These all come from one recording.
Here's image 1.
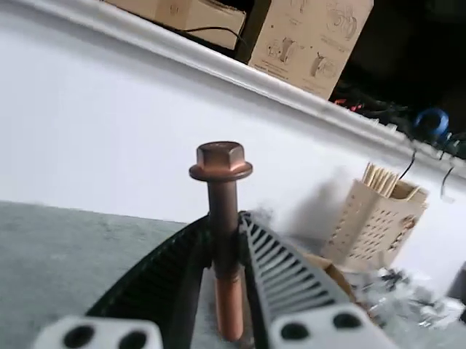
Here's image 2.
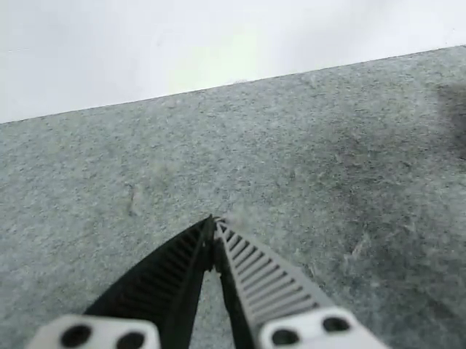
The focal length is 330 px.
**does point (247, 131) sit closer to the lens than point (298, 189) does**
Nope.

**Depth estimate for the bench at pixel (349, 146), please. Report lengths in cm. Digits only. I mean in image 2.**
31.0

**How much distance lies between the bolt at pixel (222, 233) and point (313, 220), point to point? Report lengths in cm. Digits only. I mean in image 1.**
62.9

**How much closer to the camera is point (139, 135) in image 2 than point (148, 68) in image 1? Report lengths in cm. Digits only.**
5.7

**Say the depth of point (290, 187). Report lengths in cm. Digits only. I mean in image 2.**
28.0

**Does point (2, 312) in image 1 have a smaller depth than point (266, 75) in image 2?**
Yep.

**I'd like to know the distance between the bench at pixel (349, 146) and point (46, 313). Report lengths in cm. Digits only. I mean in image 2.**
28.0

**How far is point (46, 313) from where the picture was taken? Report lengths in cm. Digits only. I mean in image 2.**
22.3

